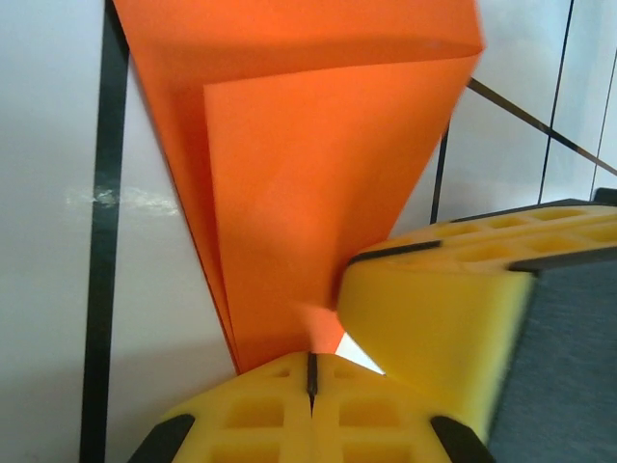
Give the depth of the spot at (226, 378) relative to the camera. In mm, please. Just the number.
82

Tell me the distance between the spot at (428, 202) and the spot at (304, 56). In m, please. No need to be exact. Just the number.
0.07

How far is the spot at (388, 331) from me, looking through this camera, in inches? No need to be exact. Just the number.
3

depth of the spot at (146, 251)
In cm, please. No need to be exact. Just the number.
7

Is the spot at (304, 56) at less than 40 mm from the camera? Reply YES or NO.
NO.

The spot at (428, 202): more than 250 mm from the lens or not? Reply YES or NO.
NO.

